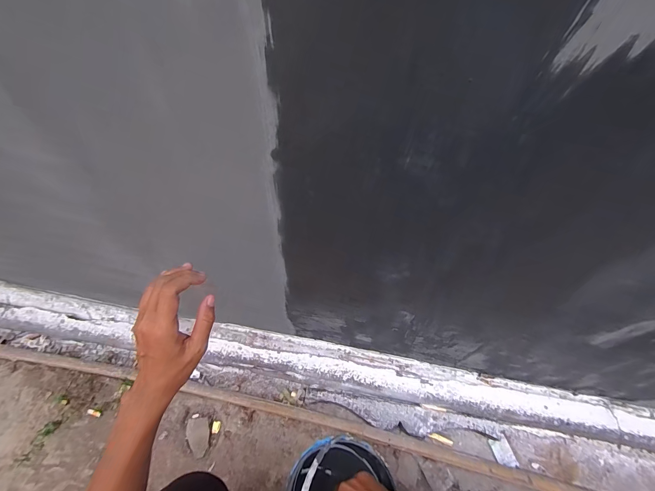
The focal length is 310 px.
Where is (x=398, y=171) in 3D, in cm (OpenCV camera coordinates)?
(6.6, -6.8, 28.7)

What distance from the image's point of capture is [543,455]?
71.9 centimetres

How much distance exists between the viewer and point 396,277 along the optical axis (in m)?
0.444

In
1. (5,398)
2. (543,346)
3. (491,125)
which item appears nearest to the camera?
(491,125)

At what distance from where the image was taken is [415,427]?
2.276 feet

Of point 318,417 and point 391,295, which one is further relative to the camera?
point 318,417

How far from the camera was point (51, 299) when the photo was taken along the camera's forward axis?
78.8cm

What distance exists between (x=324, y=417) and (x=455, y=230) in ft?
1.784

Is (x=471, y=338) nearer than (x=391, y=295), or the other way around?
(x=391, y=295)

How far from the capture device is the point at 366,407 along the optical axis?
2.346ft

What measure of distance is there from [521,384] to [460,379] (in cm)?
16.1

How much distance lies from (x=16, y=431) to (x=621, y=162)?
113.8 cm

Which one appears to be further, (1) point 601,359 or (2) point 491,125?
(1) point 601,359

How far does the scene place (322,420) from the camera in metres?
0.678

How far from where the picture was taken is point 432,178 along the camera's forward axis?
288mm

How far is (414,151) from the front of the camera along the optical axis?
0.268 m

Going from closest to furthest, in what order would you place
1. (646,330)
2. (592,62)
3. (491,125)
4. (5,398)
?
(592,62), (491,125), (646,330), (5,398)

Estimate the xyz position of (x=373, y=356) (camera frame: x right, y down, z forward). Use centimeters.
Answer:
(11.3, 27.5, 77.2)

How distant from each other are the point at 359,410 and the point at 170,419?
0.436 meters

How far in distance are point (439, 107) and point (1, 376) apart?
1103 mm

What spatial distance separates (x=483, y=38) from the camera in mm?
190

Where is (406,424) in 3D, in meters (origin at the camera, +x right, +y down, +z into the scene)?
(0.175, 0.399, 0.692)
